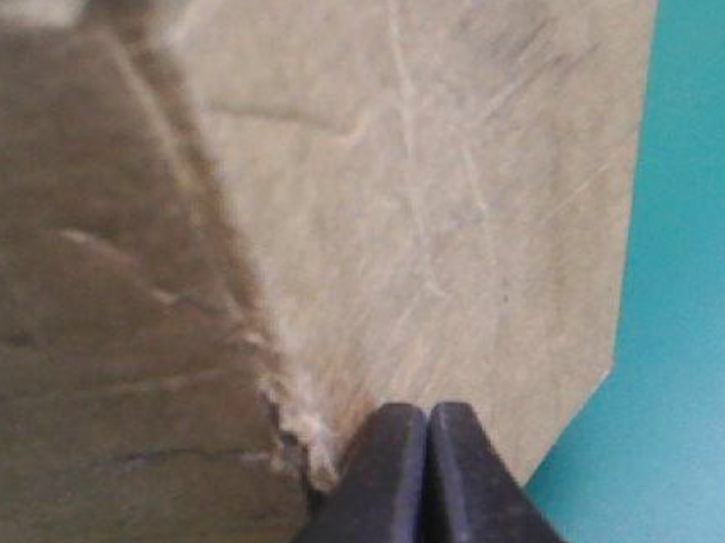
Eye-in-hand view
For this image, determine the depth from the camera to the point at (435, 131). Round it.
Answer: 0.12 m.
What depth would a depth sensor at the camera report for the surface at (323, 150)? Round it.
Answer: 0.09 m.
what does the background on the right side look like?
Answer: it's a plain, smooth teal surface.
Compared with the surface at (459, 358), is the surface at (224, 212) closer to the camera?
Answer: Yes.
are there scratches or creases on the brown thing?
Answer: yes, it has several light scratches and creases on it.
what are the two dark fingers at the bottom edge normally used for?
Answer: they're normally used for gripping and picking things up.
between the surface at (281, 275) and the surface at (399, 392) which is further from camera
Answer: The surface at (399, 392).
